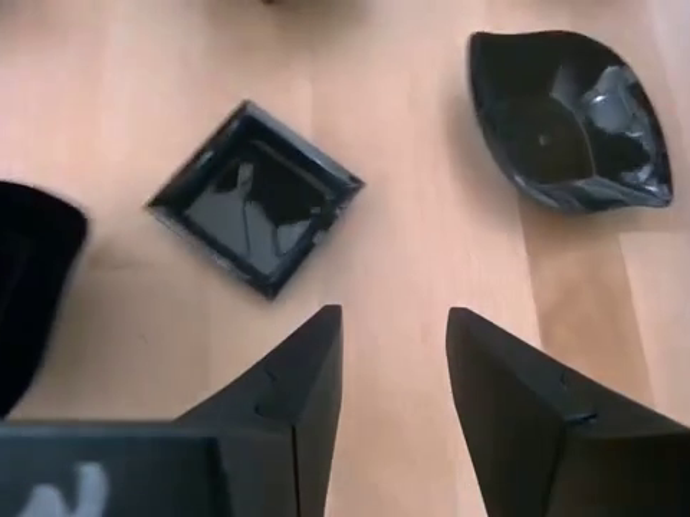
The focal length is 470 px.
Checking: how far is the spot at pixel [403, 290] from the spot at pixel [315, 122], in mm?
Answer: approx. 88 millimetres
Checking: how far is the spot at pixel [601, 187] from the spot at pixel [128, 339], in mm?
Answer: approx. 207 millimetres
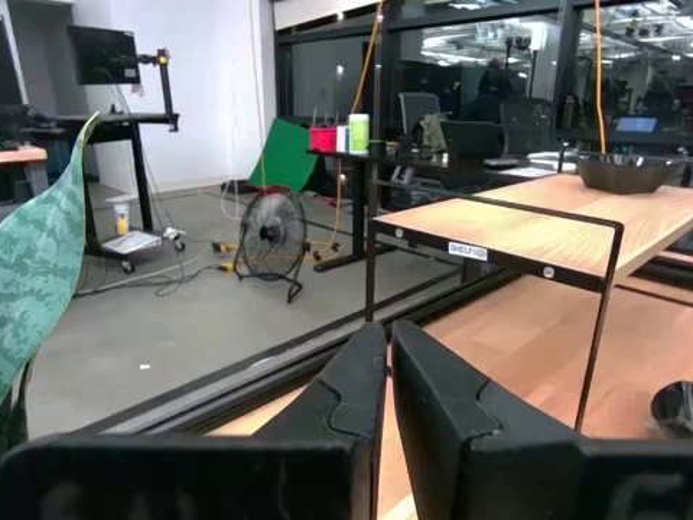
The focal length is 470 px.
Checking: how far is the spot at pixel [595, 172] from the spot at pixel [175, 36], in mm?
Answer: approx. 4580 millimetres
Checking: how far is the spot at pixel [253, 57] from the spot at pixel [412, 78], in mm?
Answer: approx. 1716 millimetres
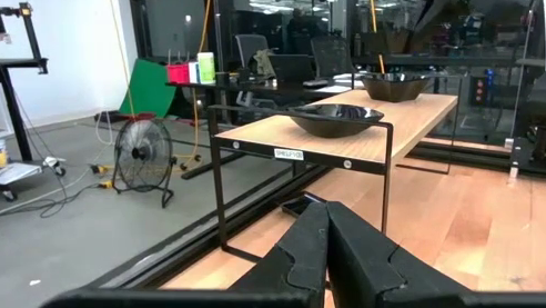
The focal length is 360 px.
Checking: how far is the spot at pixel [168, 138] from the spot at pixel [107, 169], in mm?
Answer: approx. 1125 millimetres
Checking: how far is the spot at pixel [87, 130] from the spot at pixel [32, 224], in mm?
Answer: approx. 2642 millimetres
